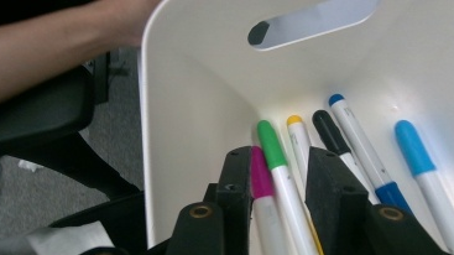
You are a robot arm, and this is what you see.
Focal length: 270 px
Operator: To switch this shot from landscape to portrait, suppose you rotate it a quarter turn to the left, counterclockwise. Would the light blue-capped marker at column 418, row 154 then sit below or above the yellow-capped marker at column 297, row 140?
Robot: Above
Operator: If I tell you to grab whichever is farther right in the image, which do you take, the light blue-capped marker at column 418, row 154 or the yellow-capped marker at column 297, row 140?
Robot: The light blue-capped marker
